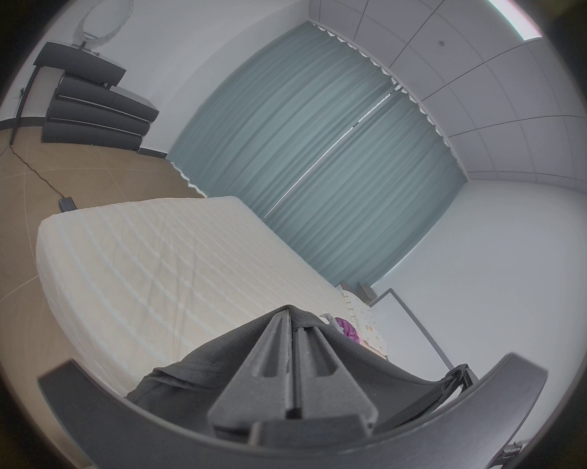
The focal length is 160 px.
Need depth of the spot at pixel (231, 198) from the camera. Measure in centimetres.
139.7 centimetres.
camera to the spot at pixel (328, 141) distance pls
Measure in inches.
The spot at pixel (328, 141) sits about 63.0 inches away.
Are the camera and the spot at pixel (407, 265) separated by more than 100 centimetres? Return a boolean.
True
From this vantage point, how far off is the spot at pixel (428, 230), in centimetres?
Its depth is about 176.8 centimetres.
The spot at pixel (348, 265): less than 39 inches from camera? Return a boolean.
False
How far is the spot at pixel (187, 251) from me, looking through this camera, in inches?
The depth is 21.3 inches.
